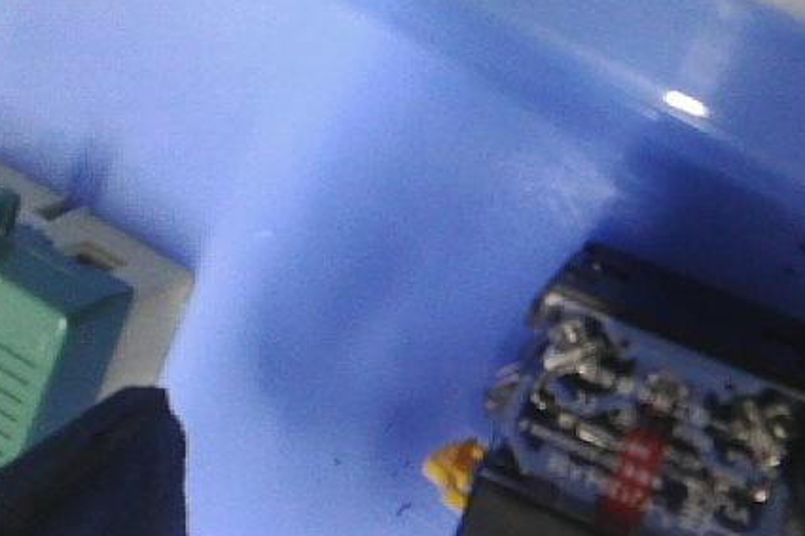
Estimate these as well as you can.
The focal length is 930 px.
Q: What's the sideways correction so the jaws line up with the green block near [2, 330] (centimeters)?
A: left 5.4
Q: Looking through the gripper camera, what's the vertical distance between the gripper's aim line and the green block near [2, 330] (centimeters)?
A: up 2.4
